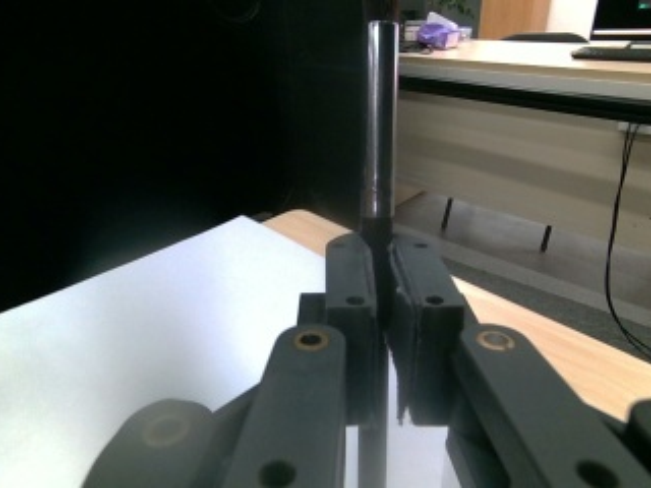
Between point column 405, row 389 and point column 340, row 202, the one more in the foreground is point column 405, row 389.
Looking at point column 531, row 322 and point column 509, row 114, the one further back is point column 509, row 114.
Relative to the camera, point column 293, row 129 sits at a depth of 146 centimetres.
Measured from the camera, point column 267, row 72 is 124 centimetres away.
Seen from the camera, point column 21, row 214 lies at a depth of 85 centimetres.
